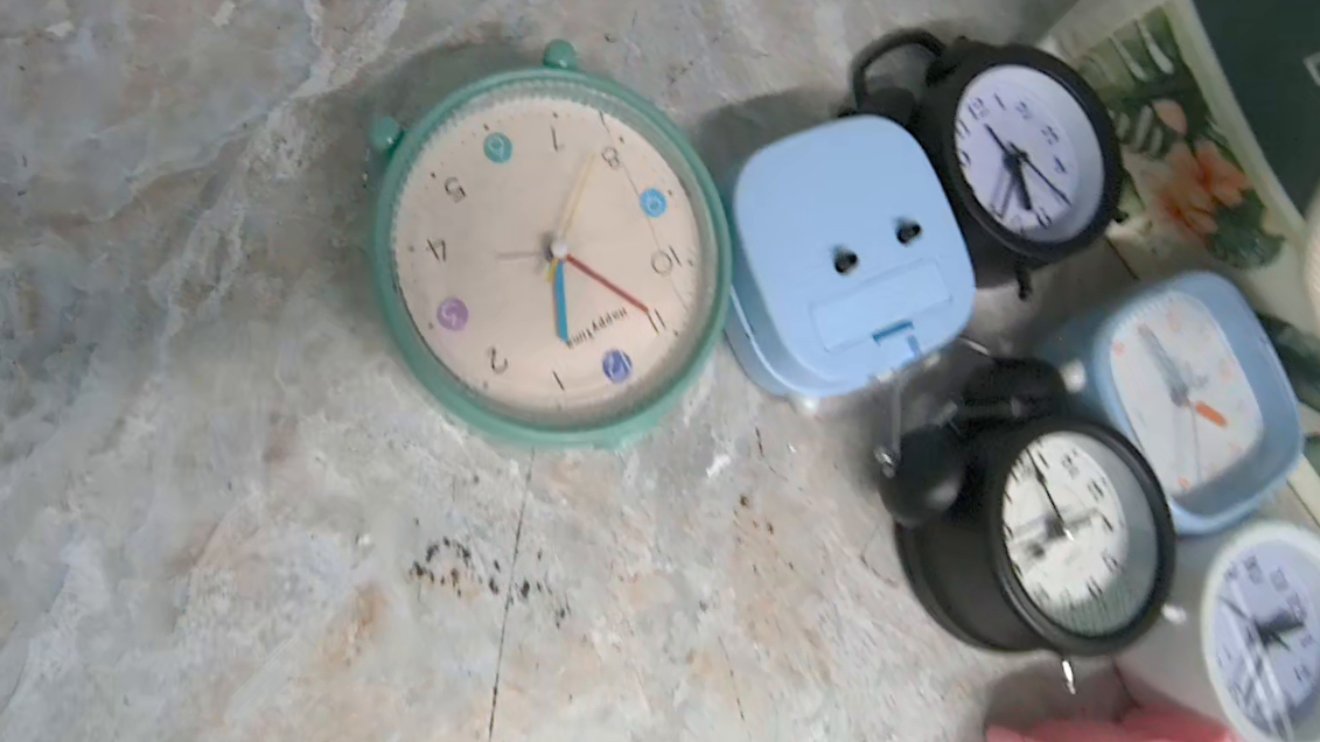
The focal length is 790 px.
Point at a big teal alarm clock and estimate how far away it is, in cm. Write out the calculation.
Position in the image: (546, 221)
Endpoints: (476, 82), (628, 438)
Span in pixels = √((628 − 476)² + (438 − 82)²) = 387 px
Real span ≈ 12.4 cm
Depth = focal length × real span ÷ span in pixels = 790 × 12.4 ÷ 387 = 25.3 cm
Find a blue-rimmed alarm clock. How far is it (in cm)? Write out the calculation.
Position in the image: (850, 284)
Endpoints: (791, 136), (877, 379)
Span in pixels = √((877 − 791)² + (379 − 136)²) = 258 px
Real span ≈ 9.0 cm
Depth = focal length × real span ÷ span in pixels = 790 × 9.0 ÷ 258 = 27.6 cm
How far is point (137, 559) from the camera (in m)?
0.25
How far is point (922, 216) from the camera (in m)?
0.30
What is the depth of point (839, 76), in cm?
34.8
